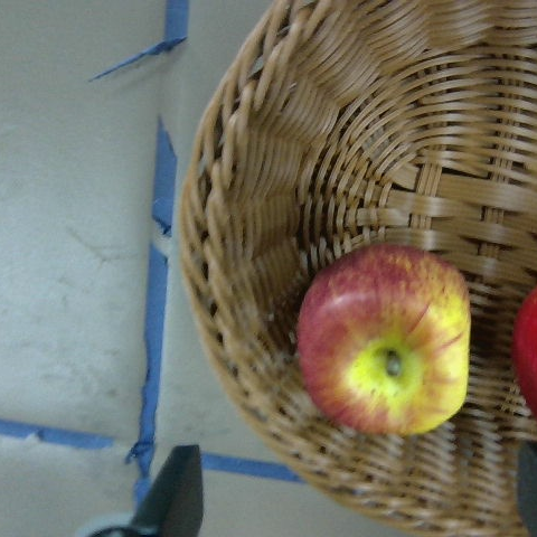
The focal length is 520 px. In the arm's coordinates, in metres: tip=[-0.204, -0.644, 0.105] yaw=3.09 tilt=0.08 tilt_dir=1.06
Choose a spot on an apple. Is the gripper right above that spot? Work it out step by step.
Apple: at (385, 313)
Spot straight below the gripper: (355, 414)
Gap right in the image ≈ 0.010 m
Gap up in the image ≈ 0.039 m
Image right, in the arm's axes = (cos(yaw), sin(yaw)) = (cos(3.09), sin(3.09)) = (-0.999, 0.052)
Image up, in the arm's axes = (-sin(yaw), cos(yaw)) = (-0.052, -0.999)
Move = gap right · image right + gap up · image up = 0.010 · (-0.999, 0.052) + 0.039 · (-0.052, -0.999) = (-0.012, -0.038) m
New position = tip + move = (-0.204, -0.644) + (-0.012, -0.038) = (-0.216, -0.682) m
Distance to move = √((-0.012)² + (-0.038)²) = 0.040 m
Lined up (within 0.02 m)? 0.040 ≥ 0.02, so no
